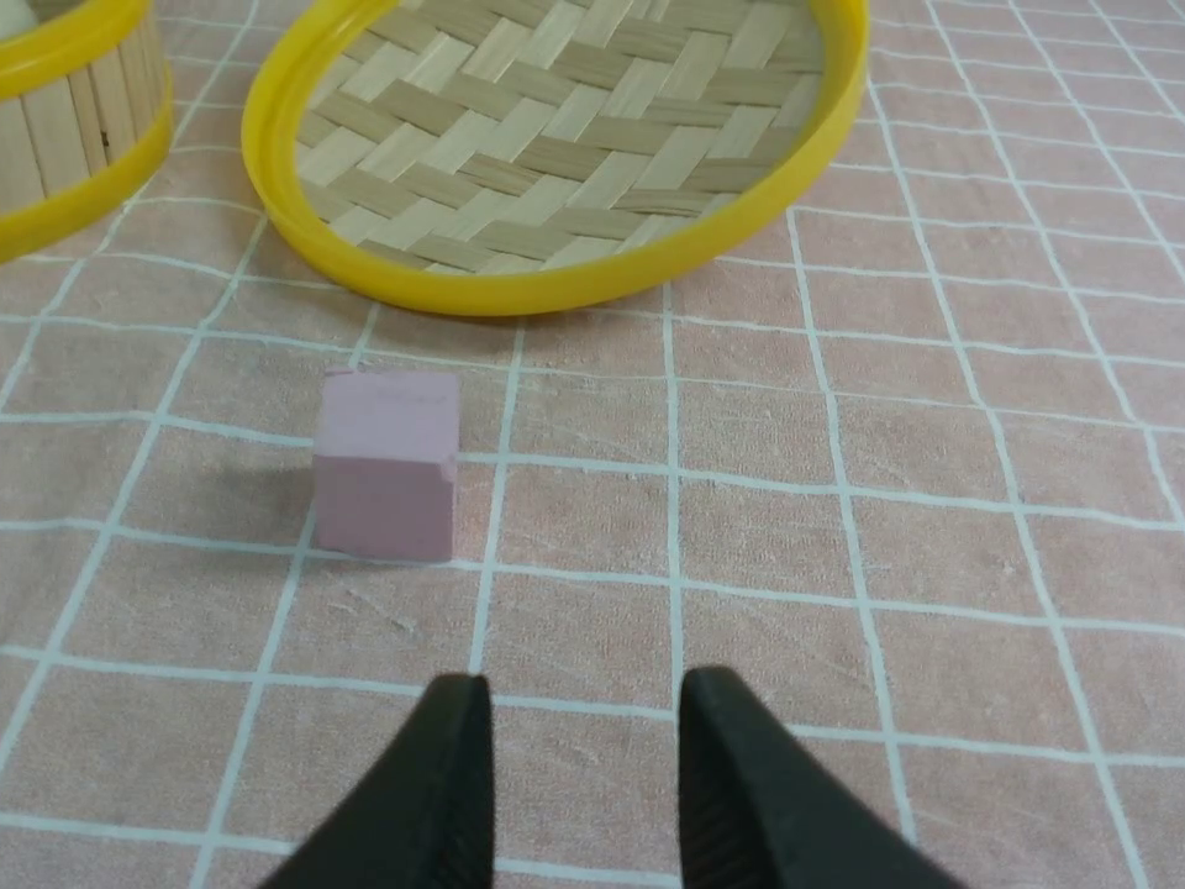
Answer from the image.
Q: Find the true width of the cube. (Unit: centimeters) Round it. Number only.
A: 3
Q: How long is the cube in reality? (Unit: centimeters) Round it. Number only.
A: 5
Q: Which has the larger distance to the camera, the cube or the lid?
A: lid
